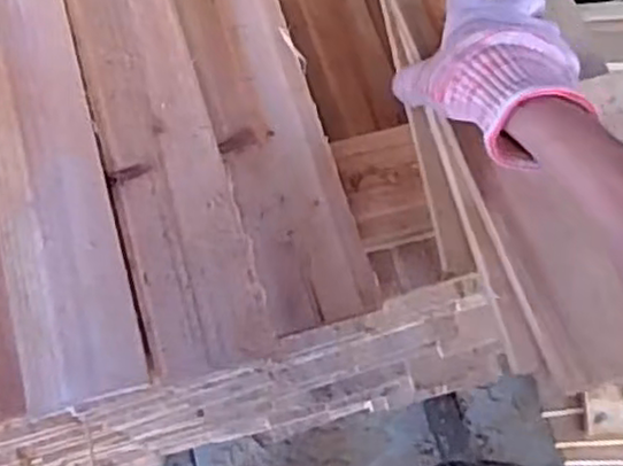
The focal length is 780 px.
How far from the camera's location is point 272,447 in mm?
1377

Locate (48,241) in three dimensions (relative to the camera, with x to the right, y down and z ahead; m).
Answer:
(-0.184, 0.006, 0.534)

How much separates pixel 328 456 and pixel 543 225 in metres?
0.931

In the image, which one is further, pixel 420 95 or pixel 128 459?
pixel 128 459

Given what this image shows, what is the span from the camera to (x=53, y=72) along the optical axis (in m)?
0.568

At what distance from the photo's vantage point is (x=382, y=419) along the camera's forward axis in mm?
1393

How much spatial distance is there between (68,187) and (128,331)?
11.3 cm

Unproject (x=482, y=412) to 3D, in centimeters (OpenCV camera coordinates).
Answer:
(30.0, 31.7, 142.4)

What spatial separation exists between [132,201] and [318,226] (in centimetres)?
13.3

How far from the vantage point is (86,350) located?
1.676 ft

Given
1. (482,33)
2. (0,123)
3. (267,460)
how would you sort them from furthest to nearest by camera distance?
(267,460), (0,123), (482,33)

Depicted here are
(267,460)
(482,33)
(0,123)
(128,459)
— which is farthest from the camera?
(267,460)

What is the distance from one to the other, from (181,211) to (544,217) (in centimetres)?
24.4

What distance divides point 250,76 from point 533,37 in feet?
0.678

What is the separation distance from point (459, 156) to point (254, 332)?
7.26 inches

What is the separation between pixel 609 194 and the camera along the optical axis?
426 mm

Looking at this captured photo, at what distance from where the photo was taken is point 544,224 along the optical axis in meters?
0.516

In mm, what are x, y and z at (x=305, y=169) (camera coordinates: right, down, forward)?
(-5, -47, 565)

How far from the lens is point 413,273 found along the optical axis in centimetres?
58.6

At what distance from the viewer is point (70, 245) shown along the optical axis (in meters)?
0.533

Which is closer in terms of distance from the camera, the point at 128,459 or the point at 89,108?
the point at 89,108

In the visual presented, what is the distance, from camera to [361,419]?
1.390m
